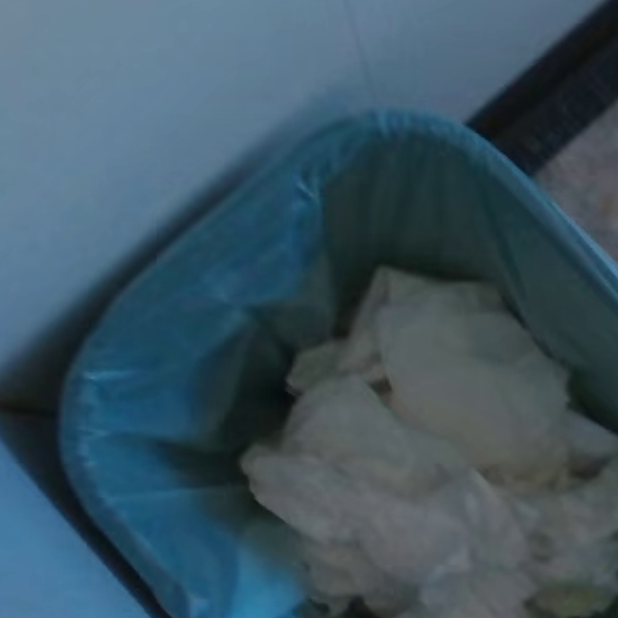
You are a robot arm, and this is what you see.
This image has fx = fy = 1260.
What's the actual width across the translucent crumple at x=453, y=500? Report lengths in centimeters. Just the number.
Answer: 25.2
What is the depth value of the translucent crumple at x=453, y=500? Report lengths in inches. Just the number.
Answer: 31.1
